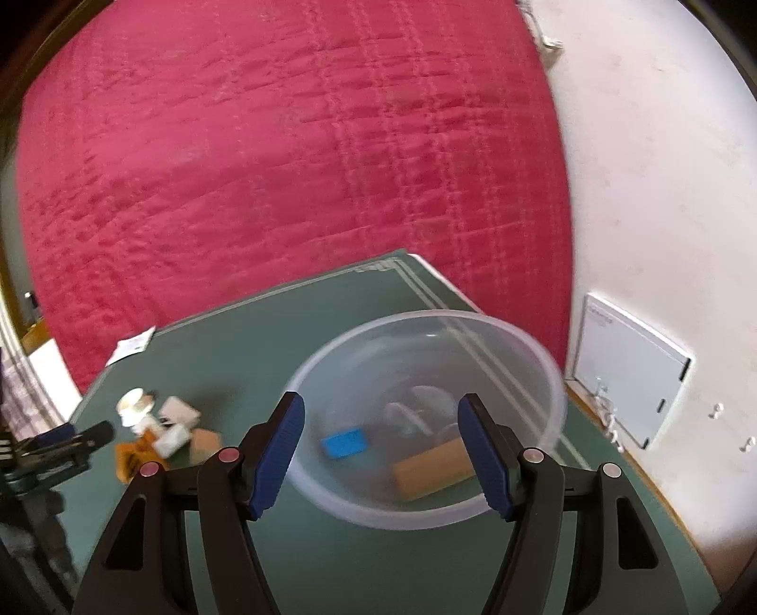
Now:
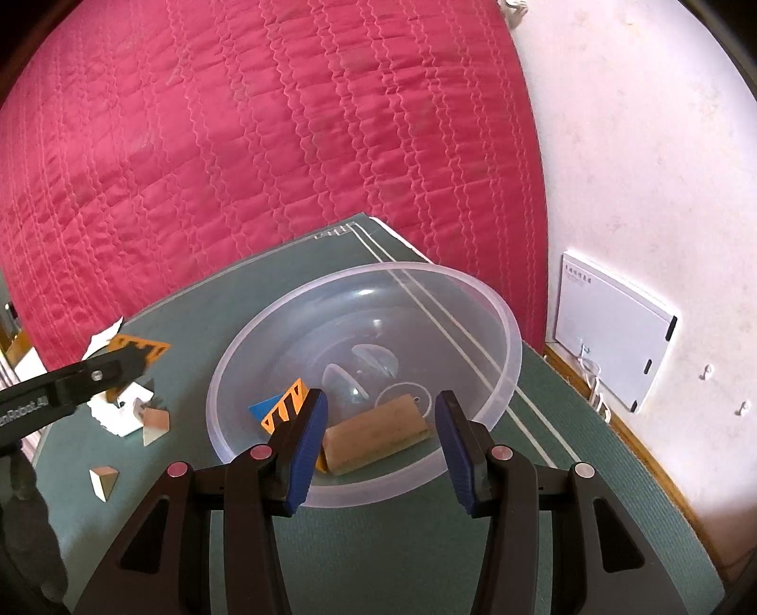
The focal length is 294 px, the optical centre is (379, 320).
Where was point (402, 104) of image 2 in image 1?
[445, 144]
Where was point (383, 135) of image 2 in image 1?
[426, 173]
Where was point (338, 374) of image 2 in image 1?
[400, 413]
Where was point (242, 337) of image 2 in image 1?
[305, 371]
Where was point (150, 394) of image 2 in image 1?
[197, 413]
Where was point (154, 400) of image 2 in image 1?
[201, 421]
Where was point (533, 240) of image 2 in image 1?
[559, 281]
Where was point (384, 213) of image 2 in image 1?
[423, 251]
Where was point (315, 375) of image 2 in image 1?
[377, 412]
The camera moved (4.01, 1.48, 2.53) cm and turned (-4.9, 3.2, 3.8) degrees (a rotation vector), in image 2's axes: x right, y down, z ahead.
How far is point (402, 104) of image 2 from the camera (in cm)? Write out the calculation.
In image 1: (445, 144)
Lens distortion: too large to triangulate
Depth ~ 48.4 cm
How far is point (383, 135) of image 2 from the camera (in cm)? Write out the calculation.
In image 1: (426, 173)
Lens distortion: too large to triangulate
Depth ~ 51.2 cm
